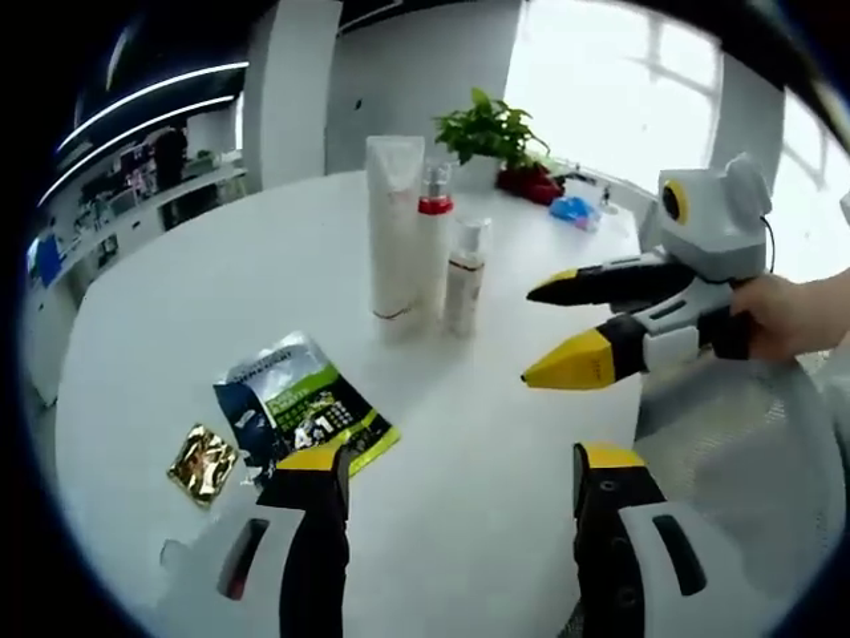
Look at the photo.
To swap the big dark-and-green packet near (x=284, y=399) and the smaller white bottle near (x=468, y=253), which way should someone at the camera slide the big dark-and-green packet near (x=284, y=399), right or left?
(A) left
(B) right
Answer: B
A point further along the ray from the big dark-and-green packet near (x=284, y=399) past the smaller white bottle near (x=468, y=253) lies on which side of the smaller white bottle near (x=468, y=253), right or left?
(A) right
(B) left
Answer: A
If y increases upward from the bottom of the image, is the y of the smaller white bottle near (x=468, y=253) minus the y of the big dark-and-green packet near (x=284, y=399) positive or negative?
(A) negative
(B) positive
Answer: B
